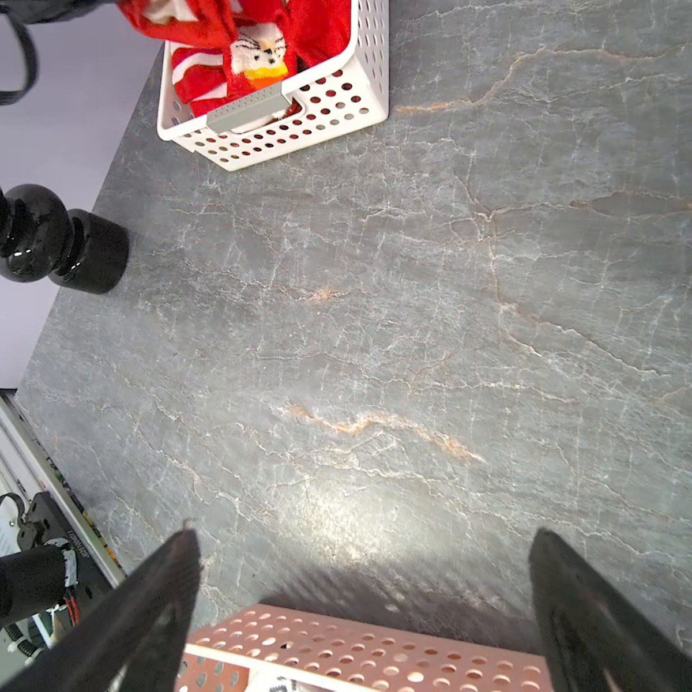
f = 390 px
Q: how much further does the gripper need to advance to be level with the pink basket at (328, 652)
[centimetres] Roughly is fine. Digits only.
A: 7
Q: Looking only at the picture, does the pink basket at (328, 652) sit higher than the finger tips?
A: no
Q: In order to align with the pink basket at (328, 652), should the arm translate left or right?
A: left
